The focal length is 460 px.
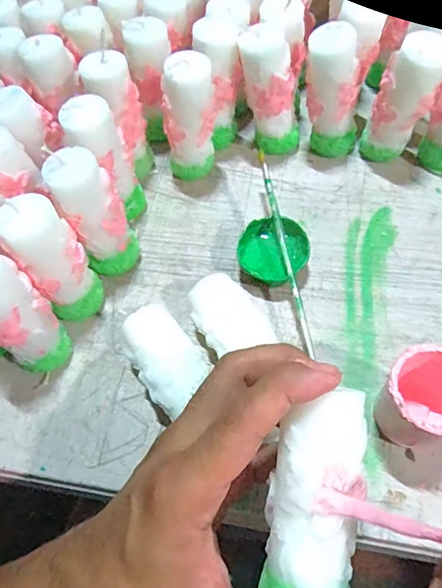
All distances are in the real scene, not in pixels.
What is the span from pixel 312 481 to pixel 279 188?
0.284 m

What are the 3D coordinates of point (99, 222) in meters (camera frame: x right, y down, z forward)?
(-0.086, -0.051, 0.325)

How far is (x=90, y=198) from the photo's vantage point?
311 millimetres

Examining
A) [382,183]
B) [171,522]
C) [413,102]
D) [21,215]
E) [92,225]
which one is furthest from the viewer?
[382,183]

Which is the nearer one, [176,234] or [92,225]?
[92,225]

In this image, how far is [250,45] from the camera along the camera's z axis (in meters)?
0.359

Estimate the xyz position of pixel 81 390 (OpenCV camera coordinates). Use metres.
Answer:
(-0.101, 0.070, 0.332)

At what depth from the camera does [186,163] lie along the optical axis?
40.3 cm

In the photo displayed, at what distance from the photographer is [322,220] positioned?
0.393m

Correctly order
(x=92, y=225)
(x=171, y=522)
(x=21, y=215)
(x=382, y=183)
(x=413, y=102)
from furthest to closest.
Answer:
(x=382, y=183) > (x=413, y=102) > (x=92, y=225) > (x=21, y=215) > (x=171, y=522)

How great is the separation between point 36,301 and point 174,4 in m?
0.293

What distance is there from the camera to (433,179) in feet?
1.336

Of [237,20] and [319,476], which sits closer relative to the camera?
[319,476]

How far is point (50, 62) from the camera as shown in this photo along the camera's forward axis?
14.53 inches

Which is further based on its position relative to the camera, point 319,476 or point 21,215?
point 21,215

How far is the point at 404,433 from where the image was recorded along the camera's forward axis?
0.984 feet

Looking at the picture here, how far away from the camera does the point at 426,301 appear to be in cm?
34.5

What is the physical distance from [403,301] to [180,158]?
21.9 cm

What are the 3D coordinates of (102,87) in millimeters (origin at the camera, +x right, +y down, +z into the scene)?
(-90, -158, 351)

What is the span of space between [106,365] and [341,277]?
19.3 cm

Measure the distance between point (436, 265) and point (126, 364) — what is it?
251mm

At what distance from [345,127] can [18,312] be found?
1.004 ft

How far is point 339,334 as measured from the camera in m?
0.337
